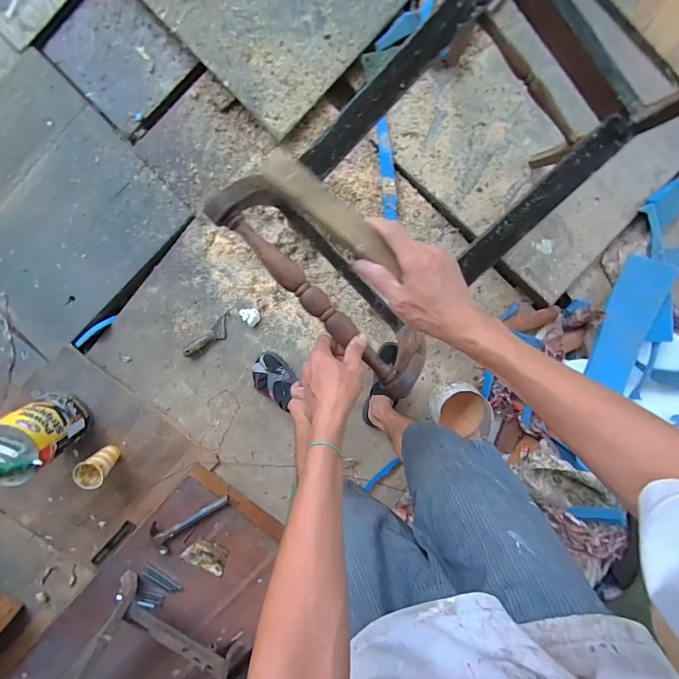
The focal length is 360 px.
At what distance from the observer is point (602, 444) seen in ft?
0.91

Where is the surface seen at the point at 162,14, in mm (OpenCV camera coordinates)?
(-448, -822, 902)

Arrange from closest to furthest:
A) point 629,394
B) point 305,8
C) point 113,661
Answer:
1. point 305,8
2. point 629,394
3. point 113,661

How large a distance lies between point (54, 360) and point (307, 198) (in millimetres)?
1099

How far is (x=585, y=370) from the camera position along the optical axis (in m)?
1.00

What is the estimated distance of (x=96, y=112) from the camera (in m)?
0.96

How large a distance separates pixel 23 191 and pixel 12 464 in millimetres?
730

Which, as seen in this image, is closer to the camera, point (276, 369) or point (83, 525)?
point (276, 369)

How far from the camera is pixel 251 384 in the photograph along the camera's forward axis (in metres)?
1.09

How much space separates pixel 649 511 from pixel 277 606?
0.28 m

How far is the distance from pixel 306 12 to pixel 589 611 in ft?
4.14

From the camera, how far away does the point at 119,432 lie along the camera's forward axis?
1096 mm

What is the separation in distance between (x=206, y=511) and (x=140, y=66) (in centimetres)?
126.2

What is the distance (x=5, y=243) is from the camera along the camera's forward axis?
3.324ft

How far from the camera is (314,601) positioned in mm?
283

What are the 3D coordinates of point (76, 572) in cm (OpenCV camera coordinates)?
(-88.0, 78.3, 119.6)

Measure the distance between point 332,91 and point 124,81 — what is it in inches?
22.23

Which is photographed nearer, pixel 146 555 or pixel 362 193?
pixel 362 193

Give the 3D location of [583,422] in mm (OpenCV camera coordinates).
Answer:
(194, 66, 283)

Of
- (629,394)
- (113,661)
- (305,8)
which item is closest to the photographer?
(305,8)

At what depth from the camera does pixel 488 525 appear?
467 mm

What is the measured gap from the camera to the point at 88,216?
1.00 metres

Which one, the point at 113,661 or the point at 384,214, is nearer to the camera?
the point at 384,214
